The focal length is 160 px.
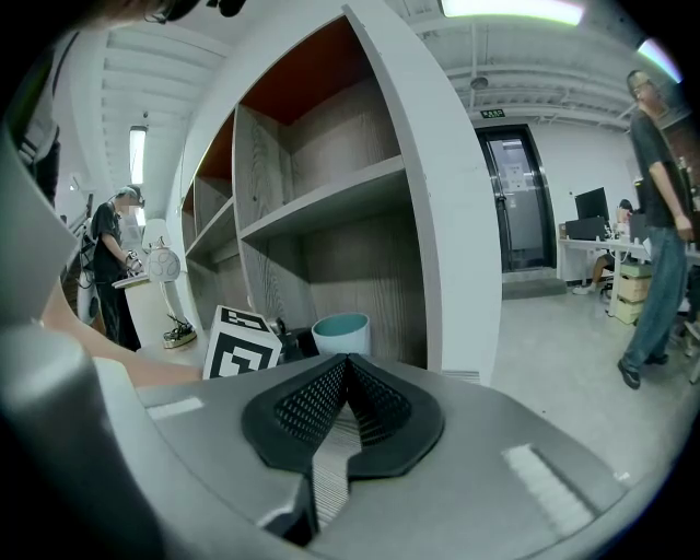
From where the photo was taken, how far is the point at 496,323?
0.189 m

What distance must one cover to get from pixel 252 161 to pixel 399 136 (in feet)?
0.900

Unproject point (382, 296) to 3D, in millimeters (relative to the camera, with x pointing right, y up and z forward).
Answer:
(53, -36, 273)

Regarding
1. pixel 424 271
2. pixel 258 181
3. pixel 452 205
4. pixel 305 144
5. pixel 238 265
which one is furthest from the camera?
pixel 238 265

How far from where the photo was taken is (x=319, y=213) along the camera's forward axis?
0.190 meters

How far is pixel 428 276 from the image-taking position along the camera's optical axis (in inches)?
4.25

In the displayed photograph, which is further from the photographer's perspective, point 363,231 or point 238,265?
point 238,265

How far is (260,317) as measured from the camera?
0.187 meters

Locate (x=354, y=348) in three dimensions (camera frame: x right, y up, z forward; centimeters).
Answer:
(0.5, -9.2, 19.8)

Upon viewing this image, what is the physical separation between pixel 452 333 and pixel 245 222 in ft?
1.201

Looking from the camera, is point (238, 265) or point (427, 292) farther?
point (238, 265)

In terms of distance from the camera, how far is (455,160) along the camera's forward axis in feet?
0.576

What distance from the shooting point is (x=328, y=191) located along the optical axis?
0.442 ft

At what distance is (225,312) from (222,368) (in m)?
0.059

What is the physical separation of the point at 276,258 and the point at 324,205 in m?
0.167

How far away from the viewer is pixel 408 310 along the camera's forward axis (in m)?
0.254

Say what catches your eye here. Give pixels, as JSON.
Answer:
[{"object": "cup", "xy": [340, 331]}]

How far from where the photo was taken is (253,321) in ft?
0.542
